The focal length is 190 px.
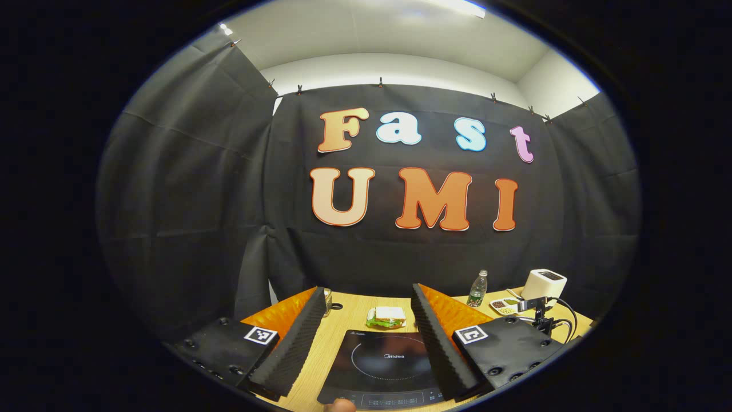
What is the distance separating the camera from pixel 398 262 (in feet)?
2.70

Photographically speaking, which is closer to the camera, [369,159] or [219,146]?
[219,146]

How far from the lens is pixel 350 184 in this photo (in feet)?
2.82

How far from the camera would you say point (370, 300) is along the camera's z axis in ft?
2.51

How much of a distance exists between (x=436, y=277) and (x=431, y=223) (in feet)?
1.01

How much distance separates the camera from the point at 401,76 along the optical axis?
88.4 centimetres

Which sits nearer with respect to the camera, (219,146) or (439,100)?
(219,146)

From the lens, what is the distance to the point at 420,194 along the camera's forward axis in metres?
0.80

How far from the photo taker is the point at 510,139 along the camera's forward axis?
737 mm

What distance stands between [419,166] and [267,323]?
853 mm

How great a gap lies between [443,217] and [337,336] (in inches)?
27.96

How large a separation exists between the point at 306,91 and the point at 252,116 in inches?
16.10

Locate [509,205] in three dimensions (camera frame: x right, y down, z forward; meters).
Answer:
(0.764, -0.014, 0.744)

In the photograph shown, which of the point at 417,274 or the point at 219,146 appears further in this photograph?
the point at 417,274

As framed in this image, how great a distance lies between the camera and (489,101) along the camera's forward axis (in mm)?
754

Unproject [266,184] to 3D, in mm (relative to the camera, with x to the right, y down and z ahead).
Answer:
(-533, -141, 880)

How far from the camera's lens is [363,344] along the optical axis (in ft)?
1.30

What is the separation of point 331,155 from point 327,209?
11.89 inches

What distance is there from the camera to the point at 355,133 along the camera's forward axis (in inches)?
33.87

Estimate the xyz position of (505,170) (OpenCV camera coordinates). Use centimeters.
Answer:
(75.3, -22.3, 74.7)

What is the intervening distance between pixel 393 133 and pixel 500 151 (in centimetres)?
60.8
